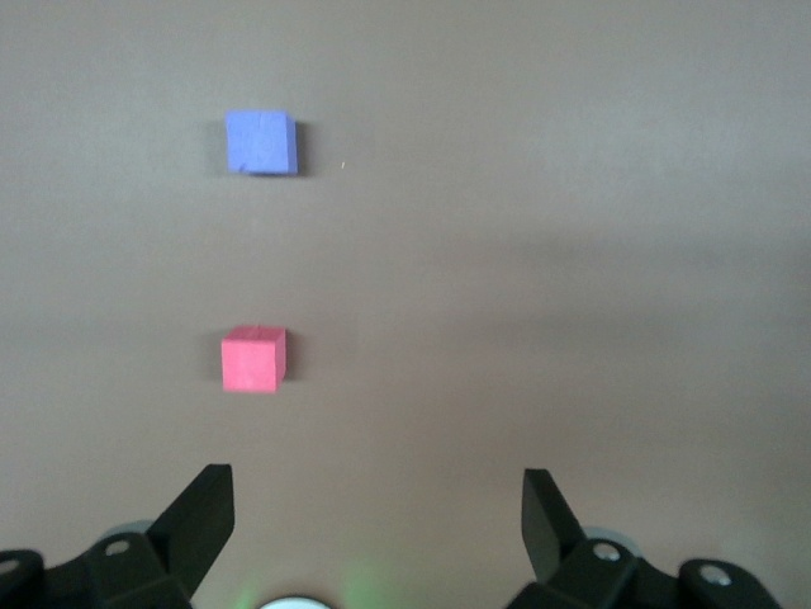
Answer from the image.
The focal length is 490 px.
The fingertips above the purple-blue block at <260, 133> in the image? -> No.
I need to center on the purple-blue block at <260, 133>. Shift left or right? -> The answer is left.
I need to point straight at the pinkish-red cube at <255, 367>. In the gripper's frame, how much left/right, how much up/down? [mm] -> The gripper should go 163mm left and 36mm down.
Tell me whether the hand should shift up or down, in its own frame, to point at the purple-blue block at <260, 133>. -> Go up.
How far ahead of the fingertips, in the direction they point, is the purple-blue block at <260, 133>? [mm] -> 350mm in the pointing direction.
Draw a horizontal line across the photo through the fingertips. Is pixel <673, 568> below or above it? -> Pixel <673, 568> appears below the fingertips in the photo.
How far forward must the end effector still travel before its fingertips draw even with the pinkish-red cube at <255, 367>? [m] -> 0.384m forward.
